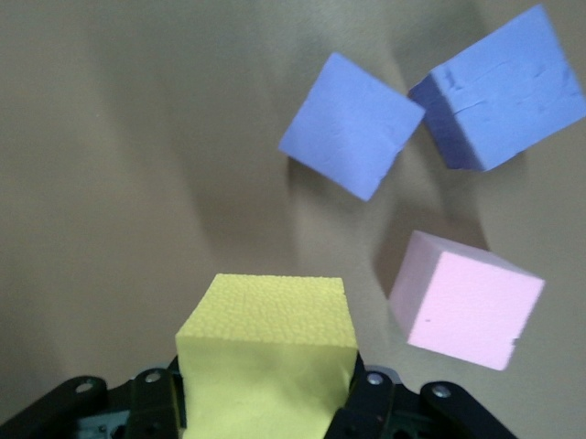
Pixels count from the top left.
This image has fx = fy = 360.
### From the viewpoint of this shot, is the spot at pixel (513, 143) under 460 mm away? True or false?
True.

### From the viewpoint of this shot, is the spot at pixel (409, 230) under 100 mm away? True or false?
False.

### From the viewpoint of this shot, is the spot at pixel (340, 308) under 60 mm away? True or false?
False.

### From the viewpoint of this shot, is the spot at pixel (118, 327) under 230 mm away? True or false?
False.

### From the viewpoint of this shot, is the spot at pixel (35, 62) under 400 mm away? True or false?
True.

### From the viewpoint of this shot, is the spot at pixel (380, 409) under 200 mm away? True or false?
True.

